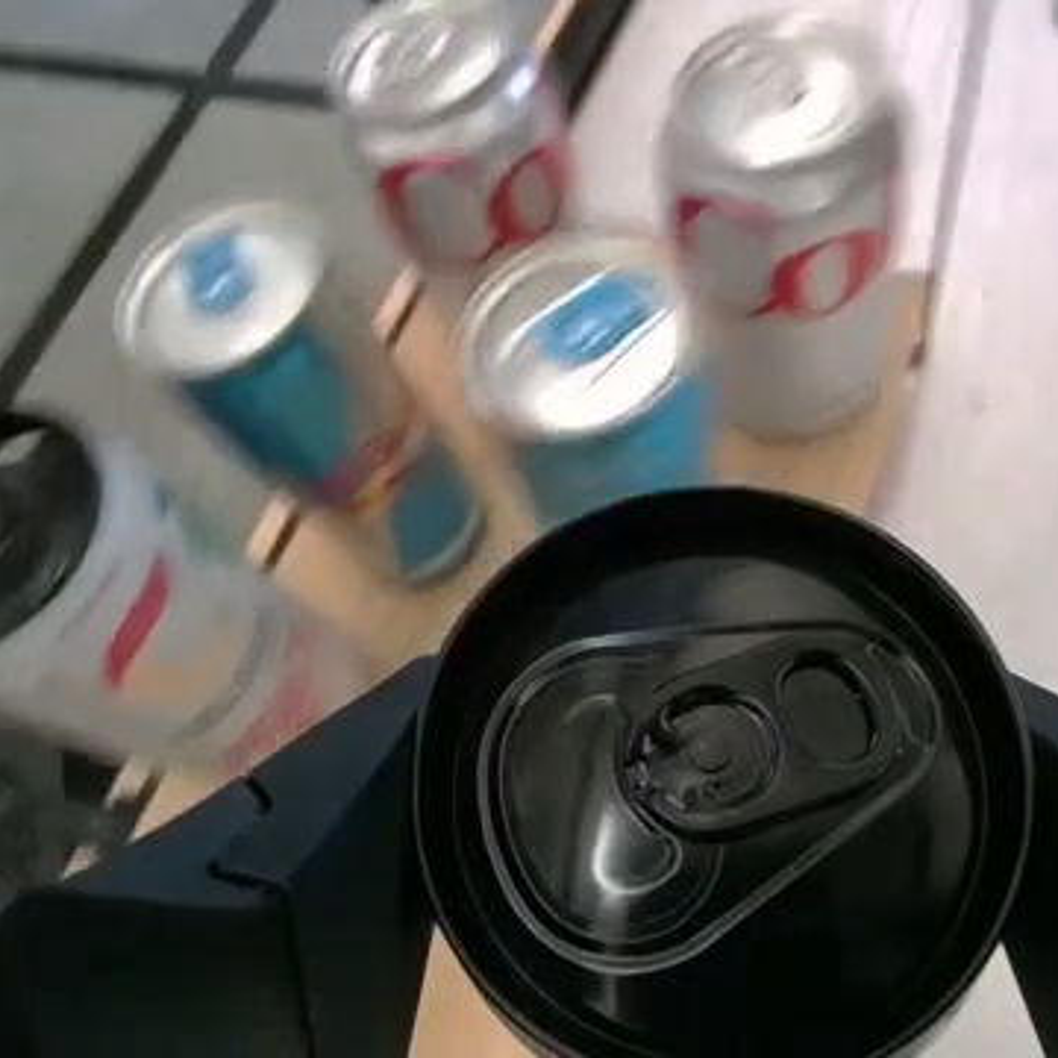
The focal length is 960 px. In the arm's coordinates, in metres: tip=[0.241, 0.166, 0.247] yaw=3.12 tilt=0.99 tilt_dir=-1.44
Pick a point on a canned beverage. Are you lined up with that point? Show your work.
Canned beverage: pixel (712, 771)
Going straight down, the gripper lands at: (703, 705)
Error right in the image ~ 0.002 m
Error up in the image ~ -0.015 m
Image right, in the arm's axes = (cos(yaw), sin(yaw)) = (cos(3.12), sin(3.12)) = (-1.000, 0.022)
Image up, in the arm's axes = (-sin(yaw), cos(yaw)) = (-0.022, -1.000)
Move = error right * image right + error up * image up = 0.002 * (-1.000, 0.022) + (-0.015) * (-0.022, -1.000) = (-0.002, 0.015) m
Goal = tip + move = (0.241, 0.166) + (-0.002, 0.015) = (0.239, 0.181) m
Length of the move = sqrt((-0.002)**2 + 0.015**2) = 0.015 m
Lined up (within 0.02 m)? 0.015 < 0.02, so yes
